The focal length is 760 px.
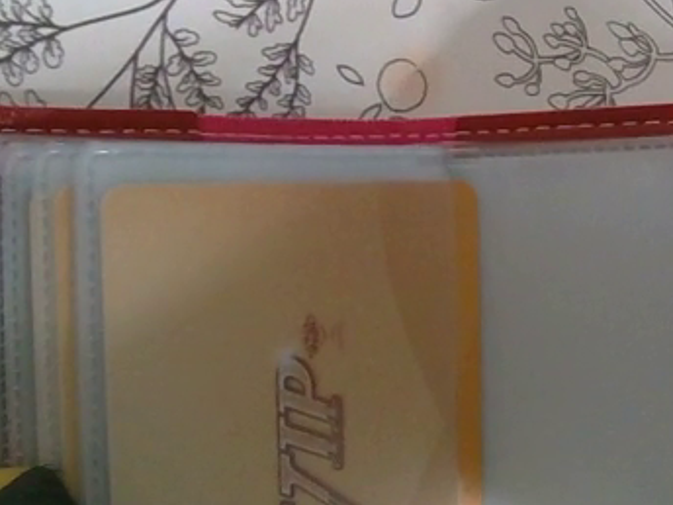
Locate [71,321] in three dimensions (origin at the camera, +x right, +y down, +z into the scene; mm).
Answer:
(-30, 8, 89)

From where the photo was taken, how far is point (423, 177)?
0.336 feet

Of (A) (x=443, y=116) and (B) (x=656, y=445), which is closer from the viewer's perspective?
(B) (x=656, y=445)

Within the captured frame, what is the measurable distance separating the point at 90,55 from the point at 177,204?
0.103 ft

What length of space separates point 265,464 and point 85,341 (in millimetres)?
27

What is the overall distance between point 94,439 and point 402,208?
0.154 feet

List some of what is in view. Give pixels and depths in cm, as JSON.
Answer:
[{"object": "gold VIP credit card", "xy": [288, 415], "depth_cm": 9.7}, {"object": "red card holder", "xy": [317, 126], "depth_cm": 12.0}]

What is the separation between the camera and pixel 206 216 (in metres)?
0.092

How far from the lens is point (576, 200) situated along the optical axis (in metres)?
0.099

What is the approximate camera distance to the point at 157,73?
0.110m

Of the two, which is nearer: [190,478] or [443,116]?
[190,478]

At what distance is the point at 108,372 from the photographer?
0.090 metres

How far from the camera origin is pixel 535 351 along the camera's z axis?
0.102 metres

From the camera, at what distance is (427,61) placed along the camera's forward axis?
0.127 metres

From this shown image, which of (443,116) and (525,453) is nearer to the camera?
(525,453)

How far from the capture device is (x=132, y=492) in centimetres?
9.2

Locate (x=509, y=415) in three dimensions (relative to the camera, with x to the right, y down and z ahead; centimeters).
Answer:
(2.4, 2.2, 10.4)

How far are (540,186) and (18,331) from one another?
0.223 ft
